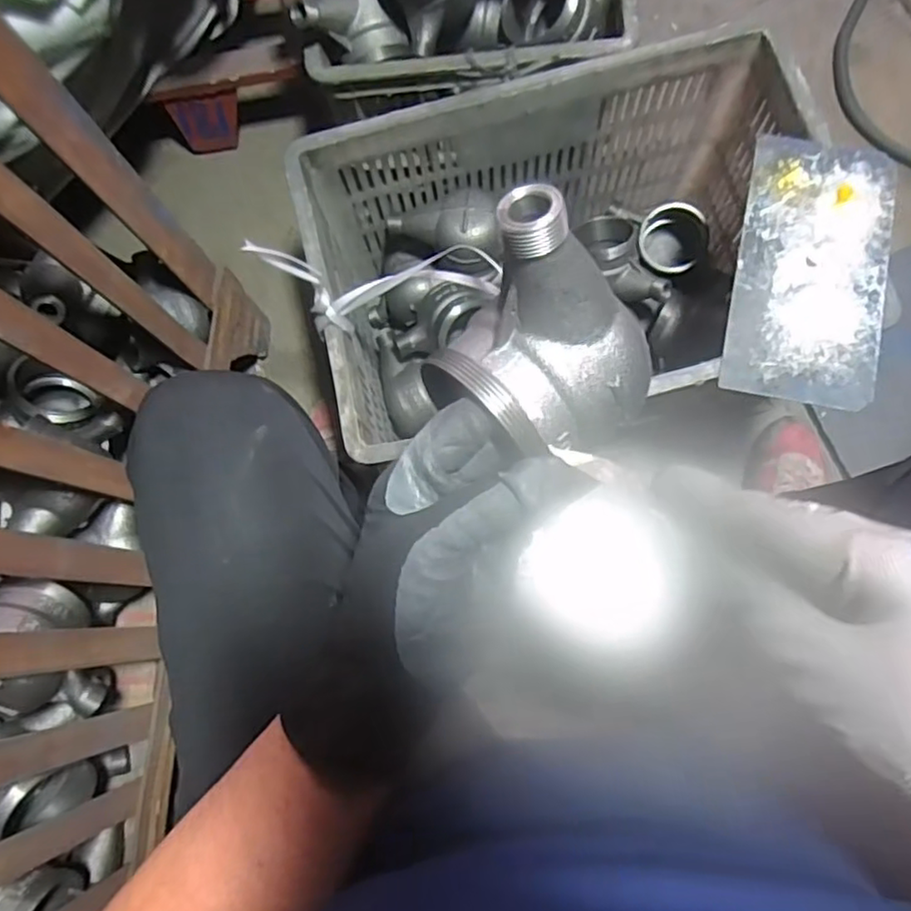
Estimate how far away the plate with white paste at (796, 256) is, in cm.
55.9
